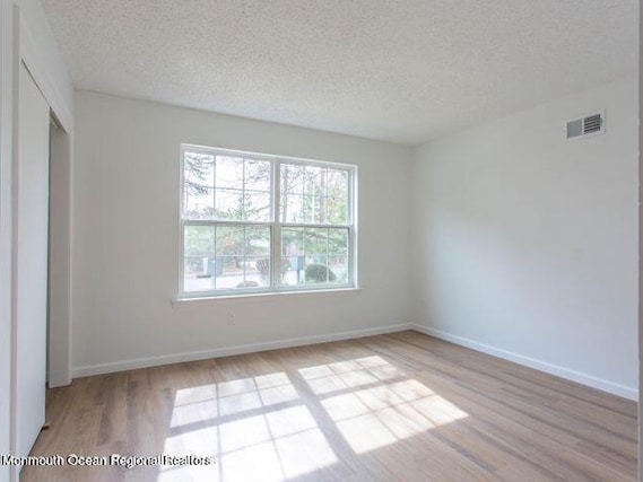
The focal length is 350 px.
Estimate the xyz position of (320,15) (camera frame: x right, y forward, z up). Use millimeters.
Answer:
(-7, 2099, 1358)

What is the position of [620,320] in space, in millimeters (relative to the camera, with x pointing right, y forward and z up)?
(2434, 2878, -642)

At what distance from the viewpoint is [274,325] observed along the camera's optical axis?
3963mm

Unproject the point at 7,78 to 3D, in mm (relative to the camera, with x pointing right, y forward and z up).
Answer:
(-1310, 1439, 679)

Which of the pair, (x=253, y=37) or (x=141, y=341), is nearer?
(x=253, y=37)

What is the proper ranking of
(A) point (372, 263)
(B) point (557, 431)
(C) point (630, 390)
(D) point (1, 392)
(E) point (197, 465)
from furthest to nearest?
(A) point (372, 263), (C) point (630, 390), (B) point (557, 431), (E) point (197, 465), (D) point (1, 392)

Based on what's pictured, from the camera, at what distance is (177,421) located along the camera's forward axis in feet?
7.77

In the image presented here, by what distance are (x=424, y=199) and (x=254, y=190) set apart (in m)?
2.31

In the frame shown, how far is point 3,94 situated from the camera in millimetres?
1392

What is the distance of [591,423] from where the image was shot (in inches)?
95.2

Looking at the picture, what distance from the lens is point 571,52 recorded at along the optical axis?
2.49 meters

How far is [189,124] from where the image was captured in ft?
11.6

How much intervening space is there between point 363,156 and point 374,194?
53 centimetres

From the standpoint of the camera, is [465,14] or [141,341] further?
[141,341]

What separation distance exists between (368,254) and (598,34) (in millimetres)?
3043

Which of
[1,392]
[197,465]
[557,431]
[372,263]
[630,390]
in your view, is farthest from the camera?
[372,263]

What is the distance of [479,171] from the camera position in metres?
4.04

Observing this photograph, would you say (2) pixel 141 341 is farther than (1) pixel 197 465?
Yes

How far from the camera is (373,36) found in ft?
7.58

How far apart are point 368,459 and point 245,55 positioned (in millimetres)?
2774

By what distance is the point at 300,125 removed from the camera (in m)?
4.10

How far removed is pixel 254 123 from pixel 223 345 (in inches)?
96.4

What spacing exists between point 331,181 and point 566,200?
8.22 ft
